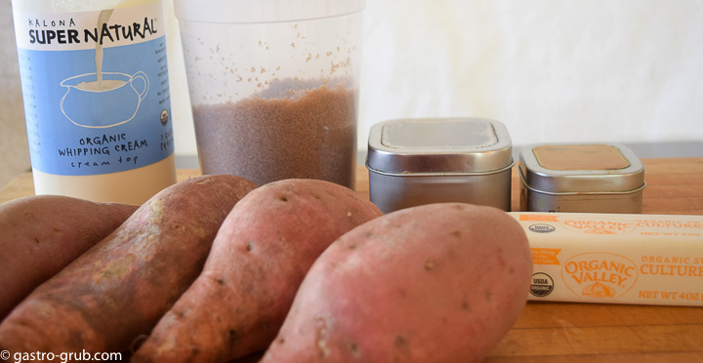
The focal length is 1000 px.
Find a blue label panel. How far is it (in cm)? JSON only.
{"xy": [98, 108], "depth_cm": 54.7}
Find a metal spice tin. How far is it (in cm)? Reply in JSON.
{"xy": [438, 163], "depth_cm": 55.8}
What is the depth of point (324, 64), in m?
0.580
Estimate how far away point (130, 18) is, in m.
0.540
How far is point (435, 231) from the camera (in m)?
0.426
